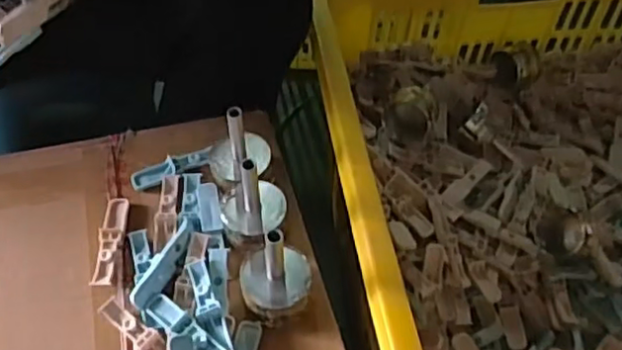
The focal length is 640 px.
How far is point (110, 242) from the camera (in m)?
0.612
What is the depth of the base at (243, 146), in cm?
61.5
